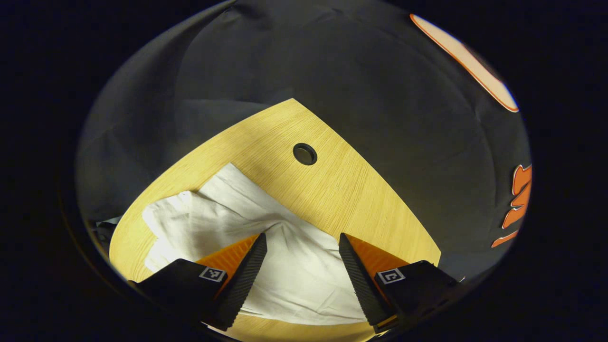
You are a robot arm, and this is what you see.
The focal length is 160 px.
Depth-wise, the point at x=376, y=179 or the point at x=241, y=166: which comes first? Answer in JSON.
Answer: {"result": "point at x=241, y=166"}
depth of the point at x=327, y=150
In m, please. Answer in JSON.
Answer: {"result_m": 0.342}
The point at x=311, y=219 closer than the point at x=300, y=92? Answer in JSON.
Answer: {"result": true}
